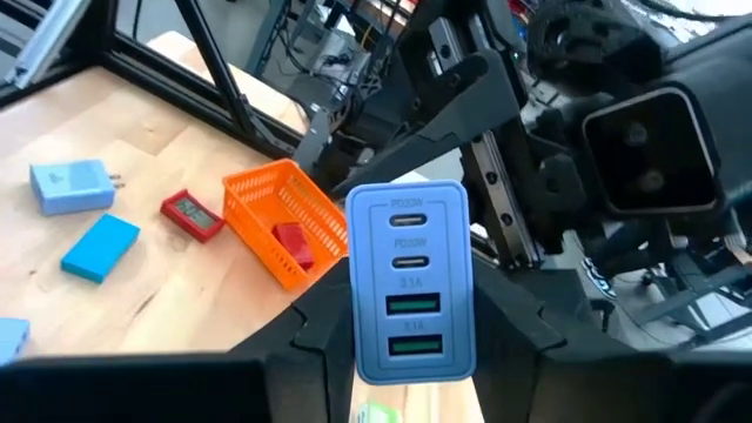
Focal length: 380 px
- I'm curious how wide the block near (100, 247) is. Answer in millimeters.
- approx. 38 millimetres
- How long is the block near (100, 247)? Answer in millimeters.
- approx. 62 millimetres
